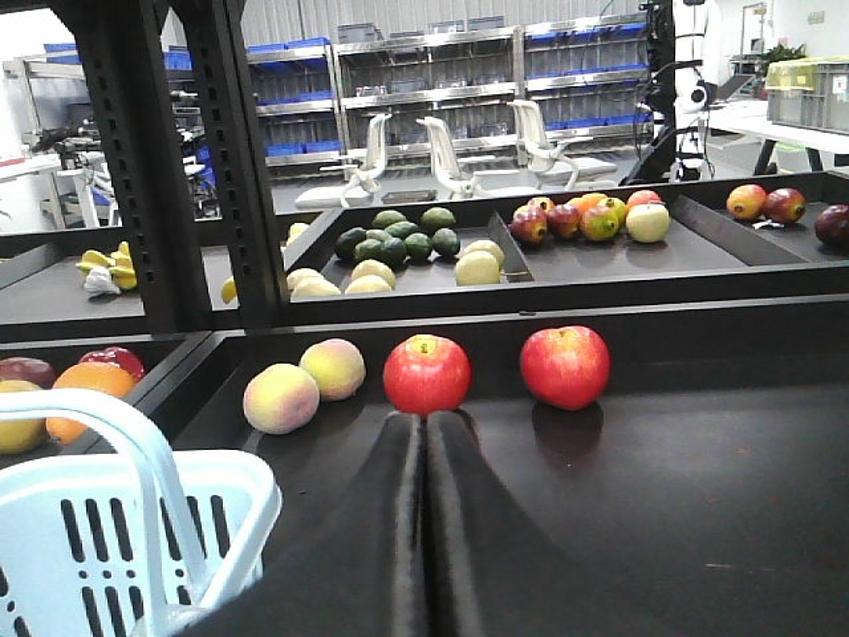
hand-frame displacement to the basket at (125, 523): left by 18.4 cm, down by 21.3 cm, forward by 24.2 cm
